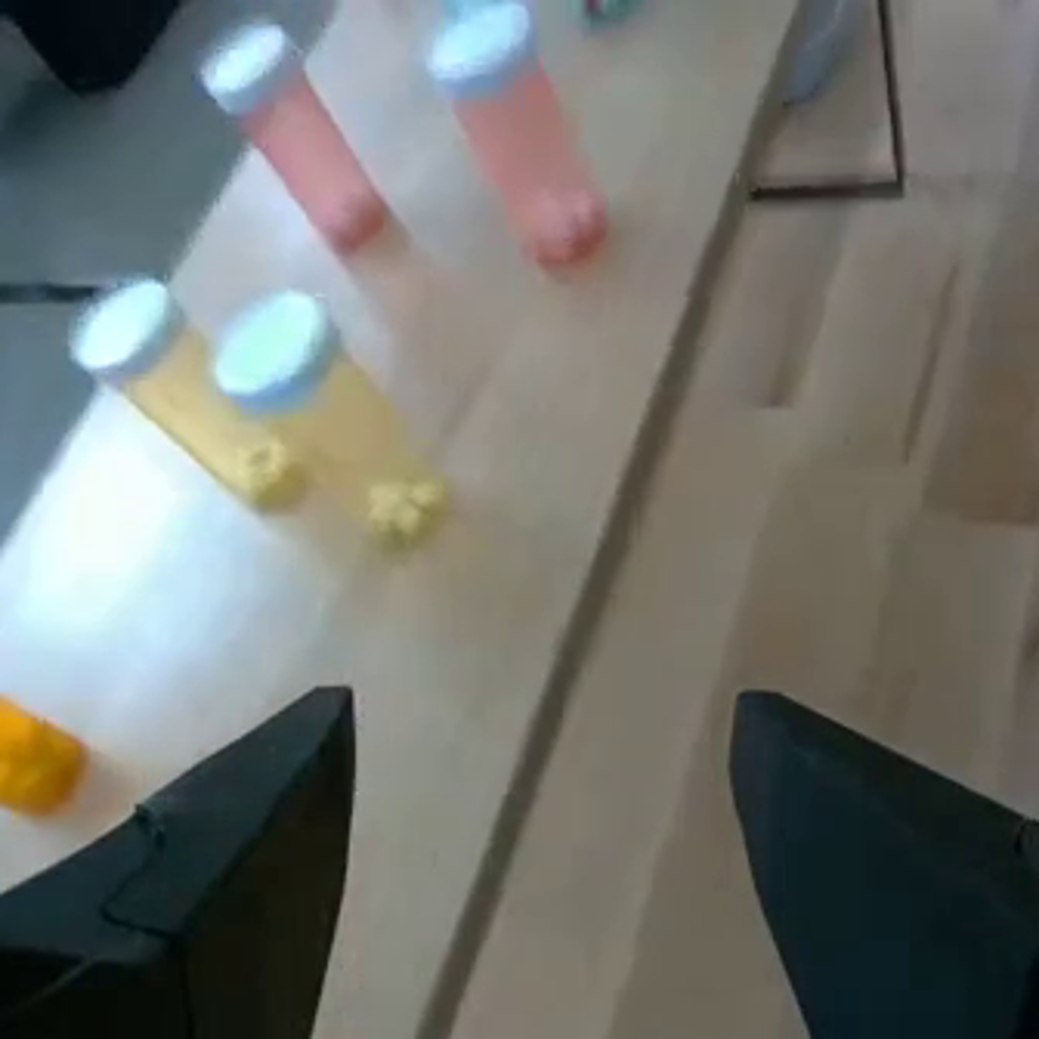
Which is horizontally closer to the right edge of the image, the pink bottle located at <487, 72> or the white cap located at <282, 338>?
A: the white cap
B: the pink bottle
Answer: B: the pink bottle
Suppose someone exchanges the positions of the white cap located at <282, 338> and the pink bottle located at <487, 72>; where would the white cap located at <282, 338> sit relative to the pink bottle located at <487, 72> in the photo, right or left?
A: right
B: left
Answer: A: right
